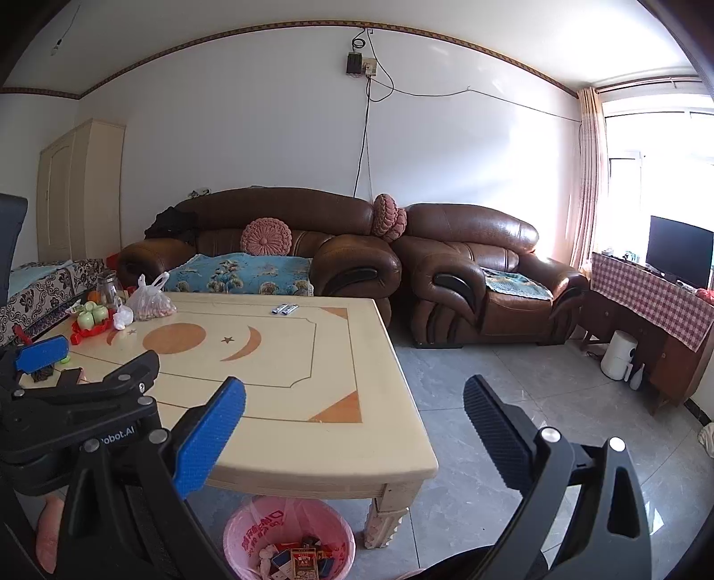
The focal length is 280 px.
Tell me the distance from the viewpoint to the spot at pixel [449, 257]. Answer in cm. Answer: 148
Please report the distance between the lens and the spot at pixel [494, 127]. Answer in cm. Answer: 196
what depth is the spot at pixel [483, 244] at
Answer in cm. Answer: 204
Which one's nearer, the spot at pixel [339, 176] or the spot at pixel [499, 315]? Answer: spot at pixel [499, 315]
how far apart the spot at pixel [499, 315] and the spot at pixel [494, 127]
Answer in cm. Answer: 184
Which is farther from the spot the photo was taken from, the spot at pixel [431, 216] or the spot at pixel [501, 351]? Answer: spot at pixel [431, 216]
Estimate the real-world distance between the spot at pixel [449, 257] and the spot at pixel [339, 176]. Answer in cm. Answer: 119
